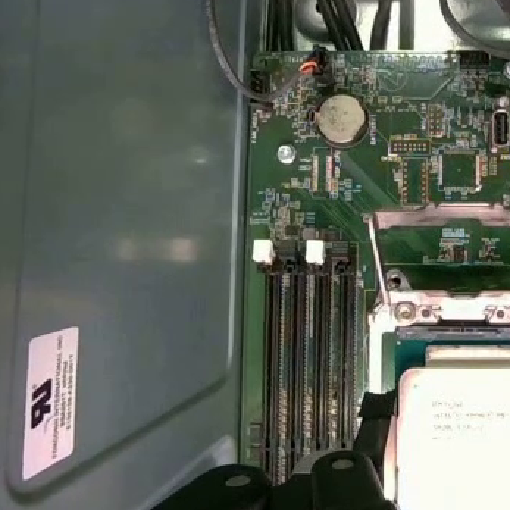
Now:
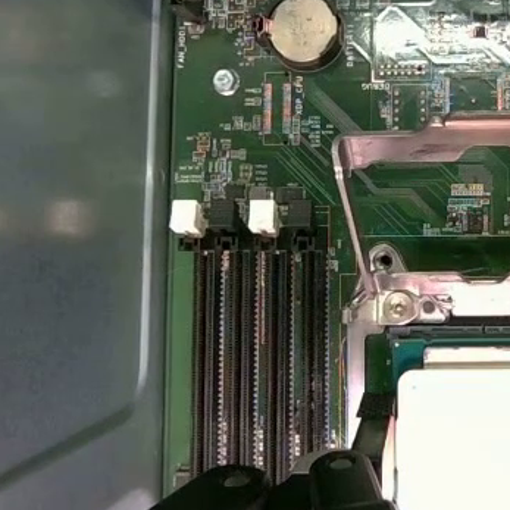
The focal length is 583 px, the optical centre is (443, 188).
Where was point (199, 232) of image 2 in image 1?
[270, 261]
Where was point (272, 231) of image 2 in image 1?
[321, 262]
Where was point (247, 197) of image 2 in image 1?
[301, 236]
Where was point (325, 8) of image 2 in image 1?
[357, 104]
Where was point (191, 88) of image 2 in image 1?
[262, 157]
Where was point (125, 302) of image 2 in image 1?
[221, 307]
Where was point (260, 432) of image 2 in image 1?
[309, 398]
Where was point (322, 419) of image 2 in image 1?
[352, 389]
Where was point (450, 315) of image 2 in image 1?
[440, 319]
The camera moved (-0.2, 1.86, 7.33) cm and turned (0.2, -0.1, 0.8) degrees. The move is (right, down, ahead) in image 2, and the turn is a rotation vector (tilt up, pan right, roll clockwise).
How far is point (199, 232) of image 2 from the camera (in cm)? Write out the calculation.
Match in image 1: (270, 261)
Lens distortion: small
Corrected for the turn = (270, 261) rotated by (-0.2, 0.1, -0.8) degrees = (272, 265)
Parallax in x = 272 − 199 = 73 px
Pixels from centre = 272 − 443 = -171 px
Depth = (focal length × move right − pixels from centre × move ahead) ÷ parallax = (583 × (-0.2) − (-171) × 7.33) ÷ 73 = (-116.6 − (-1253.43)) ÷ 73 = 1136.83 ÷ 73 = 15.6 cm
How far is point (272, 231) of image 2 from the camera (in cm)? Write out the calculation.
Match in image 1: (321, 262)
Lens distortion: small
Corrected for the turn = (321, 262) rotated by (-0.2, 0.1, -0.8) degrees = (323, 266)
Parallax in x = 323 − 272 = 51 px
Pixels from centre = 323 − 443 = -120 px
Depth = (focal length × move right − pixels from centre × move ahead) ÷ parallax = (583 × (-0.2) − (-120) × 7.33) ÷ 51 = (-116.6 − (-879.6)) ÷ 51 = 763 ÷ 51 = 15.0 cm
